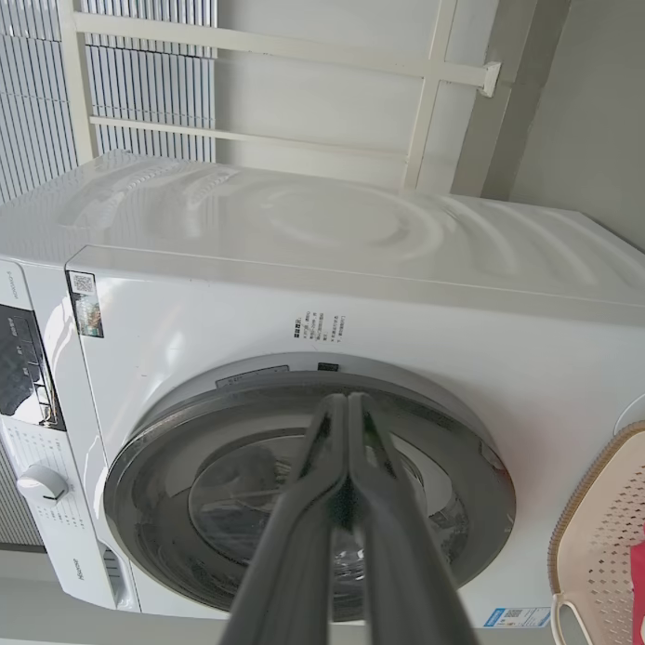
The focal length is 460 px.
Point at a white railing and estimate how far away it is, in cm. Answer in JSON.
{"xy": [430, 68], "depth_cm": 99.3}
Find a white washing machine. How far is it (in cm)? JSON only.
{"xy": [187, 294], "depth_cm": 39.7}
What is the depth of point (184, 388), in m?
0.433
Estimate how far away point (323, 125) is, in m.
1.105
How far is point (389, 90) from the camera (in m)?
1.064
